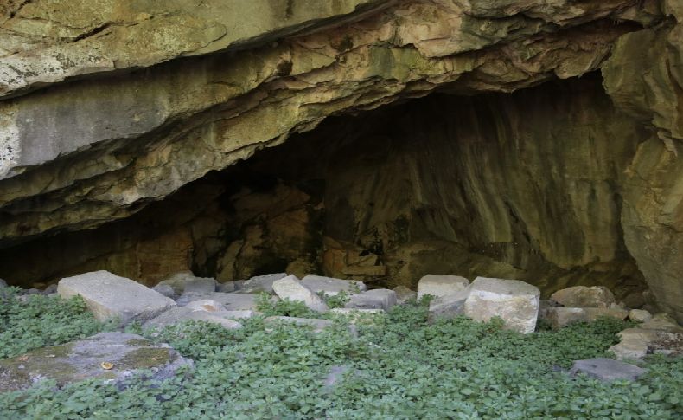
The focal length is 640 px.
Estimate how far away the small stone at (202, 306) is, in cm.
621.5
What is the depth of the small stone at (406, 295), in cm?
888.3
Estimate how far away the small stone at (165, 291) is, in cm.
755.9
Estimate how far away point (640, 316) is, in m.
6.578
